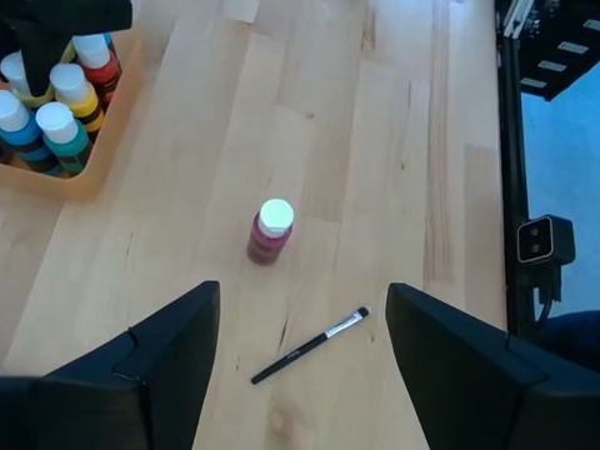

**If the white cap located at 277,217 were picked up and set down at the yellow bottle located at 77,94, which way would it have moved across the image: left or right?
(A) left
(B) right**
A

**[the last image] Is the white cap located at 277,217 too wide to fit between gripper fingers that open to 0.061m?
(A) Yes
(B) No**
B

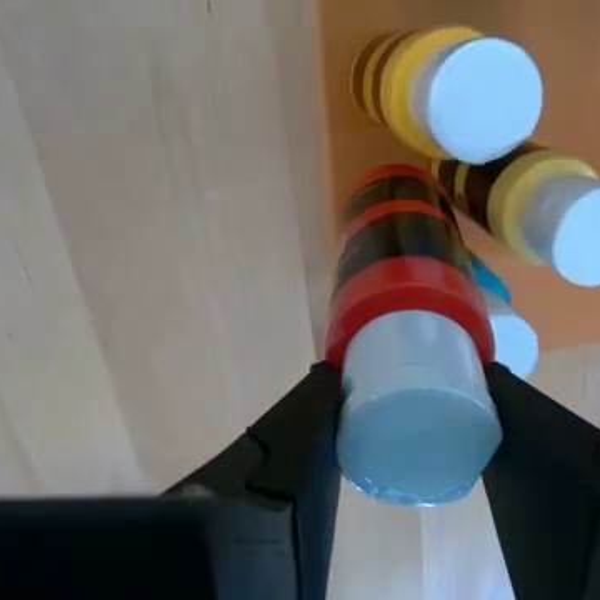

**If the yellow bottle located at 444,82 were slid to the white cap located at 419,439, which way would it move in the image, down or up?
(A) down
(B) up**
A

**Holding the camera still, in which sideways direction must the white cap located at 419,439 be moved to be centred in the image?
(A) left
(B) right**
A

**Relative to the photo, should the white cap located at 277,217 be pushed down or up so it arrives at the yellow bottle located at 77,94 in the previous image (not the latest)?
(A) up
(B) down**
A

